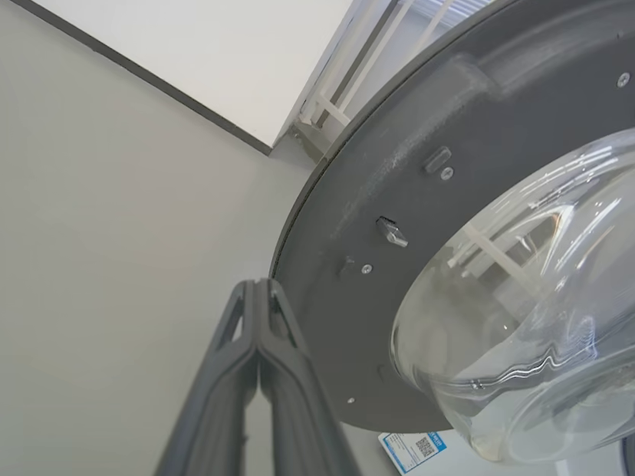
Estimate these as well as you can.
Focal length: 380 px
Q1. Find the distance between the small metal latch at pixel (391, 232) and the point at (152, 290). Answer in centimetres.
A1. 55

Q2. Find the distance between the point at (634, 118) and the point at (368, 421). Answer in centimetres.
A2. 28

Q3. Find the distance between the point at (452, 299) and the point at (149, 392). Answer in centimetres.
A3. 45

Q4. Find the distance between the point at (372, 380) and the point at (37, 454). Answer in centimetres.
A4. 38

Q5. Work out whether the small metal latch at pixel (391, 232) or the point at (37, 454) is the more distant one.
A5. point at (37, 454)

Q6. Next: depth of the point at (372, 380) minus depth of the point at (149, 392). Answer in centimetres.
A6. -21

